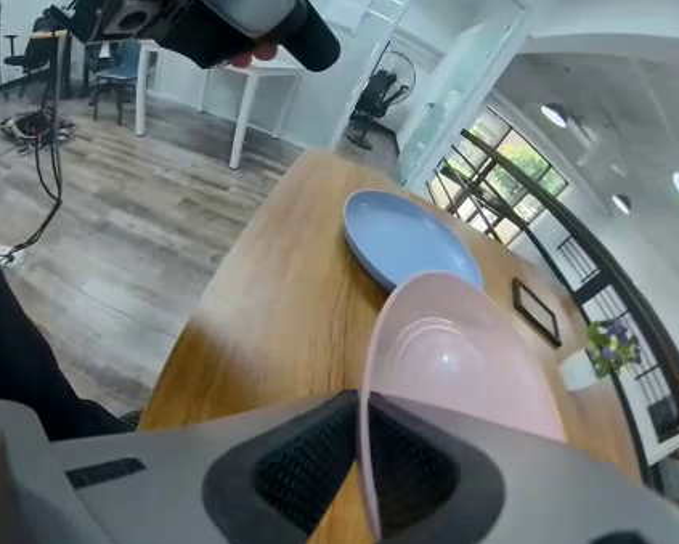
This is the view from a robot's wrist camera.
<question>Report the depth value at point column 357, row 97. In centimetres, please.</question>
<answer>Approximately 207.5 cm.</answer>
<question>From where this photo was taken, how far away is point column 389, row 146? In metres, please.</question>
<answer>Approximately 4.076 m.</answer>
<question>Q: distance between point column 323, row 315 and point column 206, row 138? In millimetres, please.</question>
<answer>Approximately 2349 mm.</answer>
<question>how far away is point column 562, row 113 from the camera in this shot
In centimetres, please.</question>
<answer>Approximately 256.1 cm.</answer>
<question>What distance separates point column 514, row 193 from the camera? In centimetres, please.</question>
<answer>Approximately 490.7 cm.</answer>
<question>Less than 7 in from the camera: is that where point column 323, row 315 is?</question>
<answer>No.</answer>
